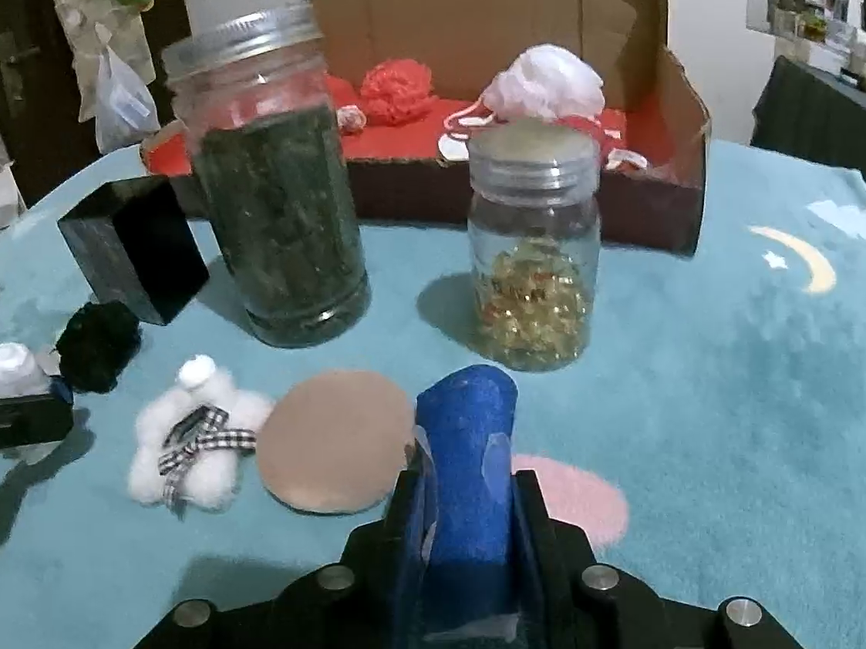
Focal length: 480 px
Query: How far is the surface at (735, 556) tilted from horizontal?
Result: 0°
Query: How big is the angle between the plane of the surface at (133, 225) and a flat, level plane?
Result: 89°
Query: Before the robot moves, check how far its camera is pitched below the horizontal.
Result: 40°
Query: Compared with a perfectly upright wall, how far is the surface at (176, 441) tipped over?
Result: 80°
